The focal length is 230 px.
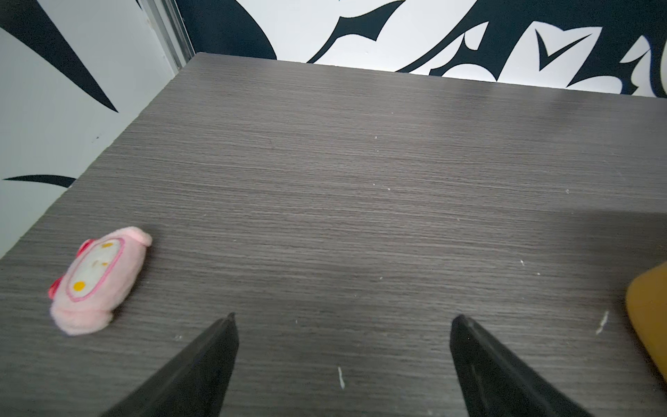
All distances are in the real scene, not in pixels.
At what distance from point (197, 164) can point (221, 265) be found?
116 mm

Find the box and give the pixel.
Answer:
(650,325)

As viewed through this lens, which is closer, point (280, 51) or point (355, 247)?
point (355, 247)

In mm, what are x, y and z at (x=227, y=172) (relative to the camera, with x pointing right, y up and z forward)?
(-110, 27, 231)

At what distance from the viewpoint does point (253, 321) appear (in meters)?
0.151

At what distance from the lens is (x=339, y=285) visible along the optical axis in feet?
0.555

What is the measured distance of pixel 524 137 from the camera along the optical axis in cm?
29.8

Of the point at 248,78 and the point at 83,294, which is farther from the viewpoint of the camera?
the point at 248,78

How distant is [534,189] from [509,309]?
0.138 metres

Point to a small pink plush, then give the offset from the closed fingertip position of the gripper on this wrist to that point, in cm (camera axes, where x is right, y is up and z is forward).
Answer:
(97, 282), offset (-14.4, 0.5, 4.4)

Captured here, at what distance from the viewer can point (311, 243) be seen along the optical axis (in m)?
0.188

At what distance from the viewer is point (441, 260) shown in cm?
18.6

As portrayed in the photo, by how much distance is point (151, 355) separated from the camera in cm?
13.7

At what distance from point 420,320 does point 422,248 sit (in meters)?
0.053

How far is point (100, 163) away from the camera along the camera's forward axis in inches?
9.11

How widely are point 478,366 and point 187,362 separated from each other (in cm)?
9.3

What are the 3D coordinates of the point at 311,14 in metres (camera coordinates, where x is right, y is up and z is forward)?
(-0.043, 0.288, 0.383)

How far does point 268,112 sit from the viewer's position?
0.300 meters

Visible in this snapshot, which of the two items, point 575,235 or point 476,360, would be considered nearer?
point 476,360
